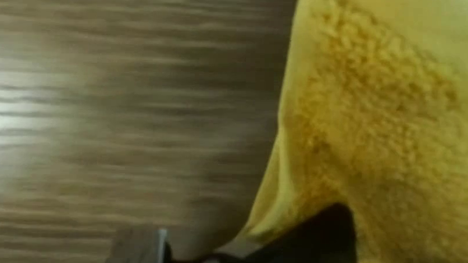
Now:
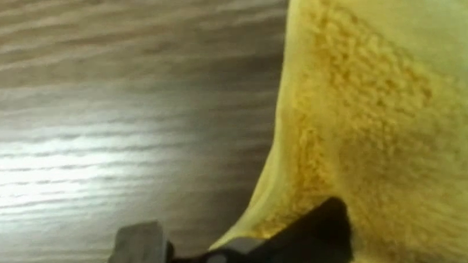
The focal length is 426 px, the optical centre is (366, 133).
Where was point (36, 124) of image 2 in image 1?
out of view
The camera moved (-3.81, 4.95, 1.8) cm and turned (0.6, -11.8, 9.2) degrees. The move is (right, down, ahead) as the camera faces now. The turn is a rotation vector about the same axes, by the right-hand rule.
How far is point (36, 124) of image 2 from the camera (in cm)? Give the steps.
In image 1: out of view, so can't triangulate
Depth: about 13.9 cm
